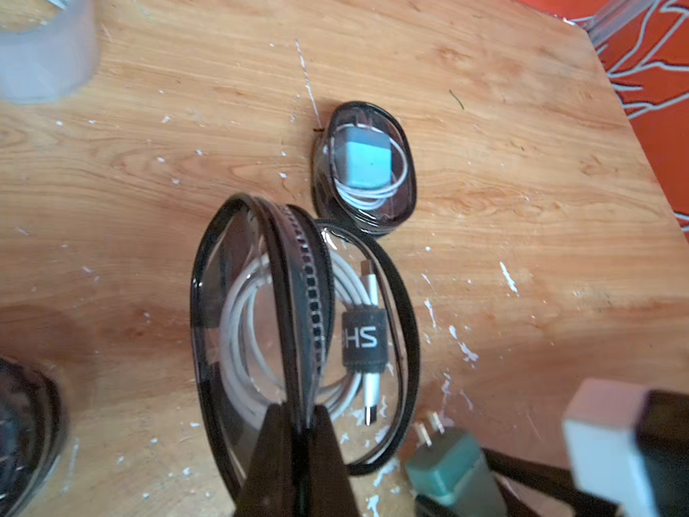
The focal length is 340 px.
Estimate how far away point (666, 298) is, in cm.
40.6
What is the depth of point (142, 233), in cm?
21.4
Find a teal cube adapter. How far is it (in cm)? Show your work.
Position in the image: (448, 470)
Edge pixels: (439, 503), (477, 442)
Span in pixels = √((477 − 439)² + (503 − 442)²) = 72 px
Actual span ≈ 4.1 cm
Depth = focal length × actual span ÷ span in pixels = 340 × 4.1 ÷ 72 = 19.4 cm
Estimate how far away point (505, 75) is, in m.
0.45
